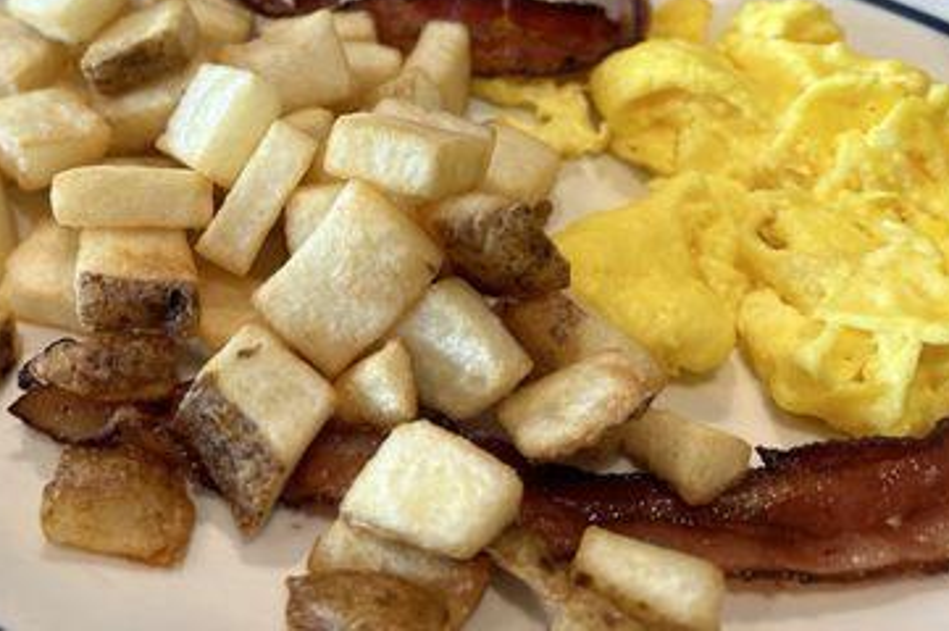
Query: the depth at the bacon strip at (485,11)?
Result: approximately 378 mm
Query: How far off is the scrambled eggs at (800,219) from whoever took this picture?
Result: approximately 341 mm
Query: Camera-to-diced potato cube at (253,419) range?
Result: approximately 292 mm
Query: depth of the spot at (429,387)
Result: approximately 305 mm
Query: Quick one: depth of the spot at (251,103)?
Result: approximately 325 mm
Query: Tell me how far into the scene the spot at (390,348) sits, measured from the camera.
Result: approximately 302 mm
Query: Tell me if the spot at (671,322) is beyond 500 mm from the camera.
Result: no
